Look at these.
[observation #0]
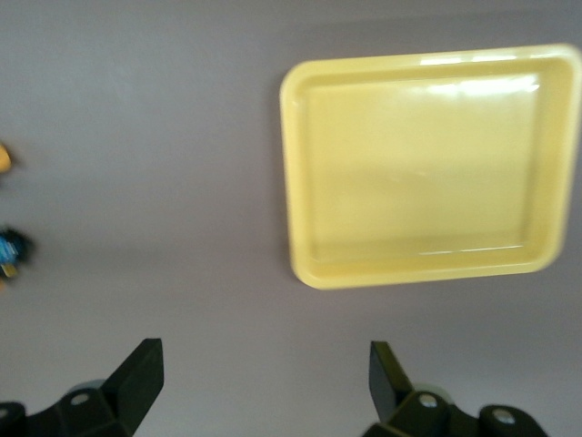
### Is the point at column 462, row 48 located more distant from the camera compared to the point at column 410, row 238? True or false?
False.

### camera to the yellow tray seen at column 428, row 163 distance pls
43.1 centimeters.

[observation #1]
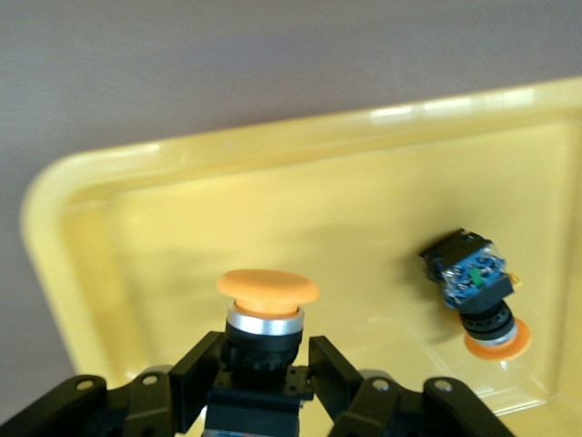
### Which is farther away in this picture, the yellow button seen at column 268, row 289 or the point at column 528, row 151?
The point at column 528, row 151.

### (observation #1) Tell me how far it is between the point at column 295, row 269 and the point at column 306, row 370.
8.1 centimeters.

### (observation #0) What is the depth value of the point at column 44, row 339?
48.2 centimeters.

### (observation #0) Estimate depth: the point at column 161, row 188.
43.0 centimeters.

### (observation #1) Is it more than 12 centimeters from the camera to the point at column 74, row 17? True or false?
True.

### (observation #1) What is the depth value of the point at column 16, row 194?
17.9 centimeters.

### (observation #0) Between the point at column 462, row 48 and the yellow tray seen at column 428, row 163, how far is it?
13.3 centimeters.

